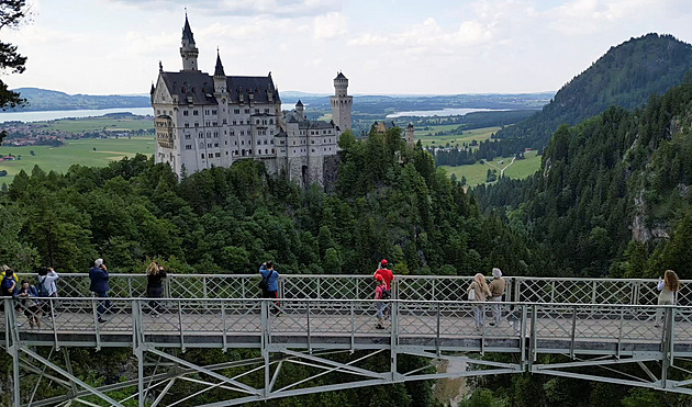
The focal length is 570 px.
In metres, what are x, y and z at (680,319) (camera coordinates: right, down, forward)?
(9.02, 3.14, 15.48)

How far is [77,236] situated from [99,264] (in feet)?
102

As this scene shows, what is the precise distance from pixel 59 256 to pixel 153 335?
92.6 ft

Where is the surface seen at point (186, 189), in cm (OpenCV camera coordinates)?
(-1939, -173, 6969)

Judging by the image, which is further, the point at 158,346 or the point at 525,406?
the point at 525,406

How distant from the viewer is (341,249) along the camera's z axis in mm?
73750

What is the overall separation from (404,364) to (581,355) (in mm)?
12942

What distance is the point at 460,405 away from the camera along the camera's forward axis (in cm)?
3912

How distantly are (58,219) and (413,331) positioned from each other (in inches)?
1435

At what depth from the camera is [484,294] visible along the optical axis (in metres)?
14.3

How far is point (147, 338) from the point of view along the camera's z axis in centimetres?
1410

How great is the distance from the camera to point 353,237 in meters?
75.8

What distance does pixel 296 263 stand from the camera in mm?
66250

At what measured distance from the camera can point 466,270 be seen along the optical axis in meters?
77.9

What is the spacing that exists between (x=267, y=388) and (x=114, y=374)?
73.0 feet

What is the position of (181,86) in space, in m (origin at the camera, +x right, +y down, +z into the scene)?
(-22.75, -16.28, 79.56)

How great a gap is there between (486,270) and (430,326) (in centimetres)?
6332

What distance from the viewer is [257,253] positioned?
6450 cm

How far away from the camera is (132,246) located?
167 feet

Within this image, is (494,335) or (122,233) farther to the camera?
(122,233)

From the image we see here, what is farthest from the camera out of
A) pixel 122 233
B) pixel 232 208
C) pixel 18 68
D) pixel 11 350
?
pixel 232 208

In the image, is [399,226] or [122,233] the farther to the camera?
[399,226]

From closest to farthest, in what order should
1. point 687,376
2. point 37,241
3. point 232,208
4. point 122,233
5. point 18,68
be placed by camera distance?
point 18,68 < point 687,376 < point 37,241 < point 122,233 < point 232,208
